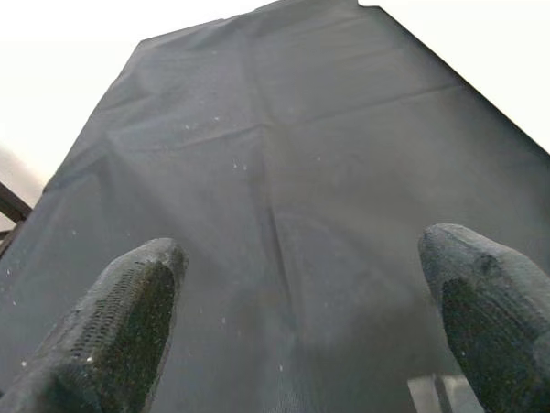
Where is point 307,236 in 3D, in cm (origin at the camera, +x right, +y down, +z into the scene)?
(2.0, 1.8, 22.6)

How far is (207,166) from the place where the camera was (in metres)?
0.30

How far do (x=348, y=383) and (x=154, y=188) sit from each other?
8.18 inches

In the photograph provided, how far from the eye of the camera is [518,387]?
6.3 centimetres

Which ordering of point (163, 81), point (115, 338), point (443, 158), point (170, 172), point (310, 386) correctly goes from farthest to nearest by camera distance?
point (163, 81) > point (170, 172) > point (443, 158) > point (310, 386) > point (115, 338)

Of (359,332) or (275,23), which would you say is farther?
(275,23)

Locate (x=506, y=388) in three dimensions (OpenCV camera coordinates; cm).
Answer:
(4.2, 3.3, 6.6)

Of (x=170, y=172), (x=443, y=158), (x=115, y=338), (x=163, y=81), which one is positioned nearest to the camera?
(x=115, y=338)

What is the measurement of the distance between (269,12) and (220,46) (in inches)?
4.43

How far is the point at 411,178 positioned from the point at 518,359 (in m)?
0.19

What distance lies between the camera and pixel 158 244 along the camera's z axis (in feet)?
0.31

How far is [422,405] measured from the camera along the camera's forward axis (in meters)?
0.14

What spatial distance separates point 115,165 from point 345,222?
219 mm

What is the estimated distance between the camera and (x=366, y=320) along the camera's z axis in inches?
6.98

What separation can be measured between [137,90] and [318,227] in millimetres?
346

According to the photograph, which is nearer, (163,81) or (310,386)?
(310,386)

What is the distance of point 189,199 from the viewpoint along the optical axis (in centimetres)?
27.6

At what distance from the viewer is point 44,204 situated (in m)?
0.31

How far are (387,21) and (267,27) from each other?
0.17 meters

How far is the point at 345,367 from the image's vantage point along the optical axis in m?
0.17

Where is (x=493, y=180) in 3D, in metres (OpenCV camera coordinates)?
(0.131, -0.015, 0.219)

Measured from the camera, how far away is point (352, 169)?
0.855 ft

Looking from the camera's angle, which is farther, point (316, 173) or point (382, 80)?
point (382, 80)
